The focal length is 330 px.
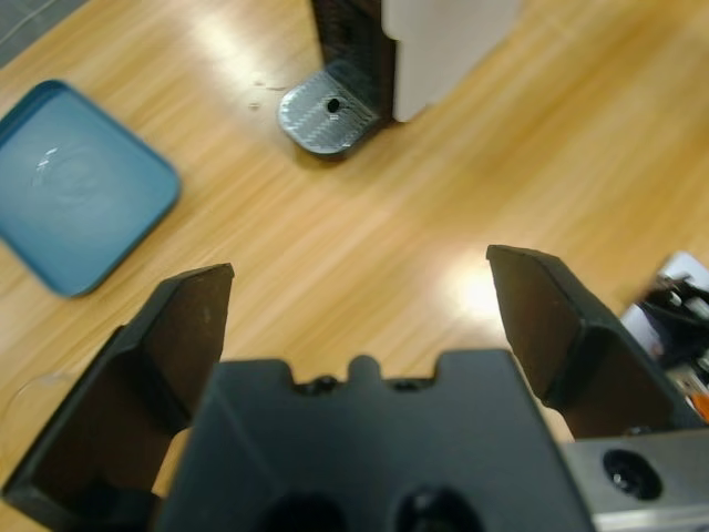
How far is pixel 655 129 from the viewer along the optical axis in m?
0.34

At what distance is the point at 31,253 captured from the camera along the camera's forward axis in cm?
32.6

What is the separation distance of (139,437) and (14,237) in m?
0.41

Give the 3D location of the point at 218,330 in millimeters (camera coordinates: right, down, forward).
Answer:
(-47, 14, 109)

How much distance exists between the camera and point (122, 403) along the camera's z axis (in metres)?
0.07

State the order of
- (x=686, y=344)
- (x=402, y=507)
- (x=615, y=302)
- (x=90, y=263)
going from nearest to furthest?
(x=402, y=507)
(x=686, y=344)
(x=615, y=302)
(x=90, y=263)

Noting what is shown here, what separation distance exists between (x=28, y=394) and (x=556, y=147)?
22.26 inches

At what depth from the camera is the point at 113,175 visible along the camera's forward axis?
1.116 feet

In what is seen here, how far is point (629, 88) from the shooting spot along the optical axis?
1.136 ft

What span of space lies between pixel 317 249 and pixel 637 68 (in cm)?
40.5

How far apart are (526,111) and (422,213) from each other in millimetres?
160

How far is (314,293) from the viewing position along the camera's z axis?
1.019 feet

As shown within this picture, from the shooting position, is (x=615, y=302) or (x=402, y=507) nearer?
(x=402, y=507)

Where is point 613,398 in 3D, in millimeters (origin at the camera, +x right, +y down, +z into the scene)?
(54, 24, 71)

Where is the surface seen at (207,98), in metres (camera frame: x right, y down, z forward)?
(-0.169, -0.207, 0.358)

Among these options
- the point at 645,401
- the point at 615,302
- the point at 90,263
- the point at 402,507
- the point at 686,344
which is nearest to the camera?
the point at 402,507

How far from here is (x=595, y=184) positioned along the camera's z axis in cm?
32.4

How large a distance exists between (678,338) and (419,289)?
0.21 m

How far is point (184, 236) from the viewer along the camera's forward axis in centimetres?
32.6

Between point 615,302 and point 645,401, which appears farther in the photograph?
point 615,302

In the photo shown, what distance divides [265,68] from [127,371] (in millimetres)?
397

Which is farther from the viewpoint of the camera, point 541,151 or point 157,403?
point 541,151

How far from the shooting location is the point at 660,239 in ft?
1.02
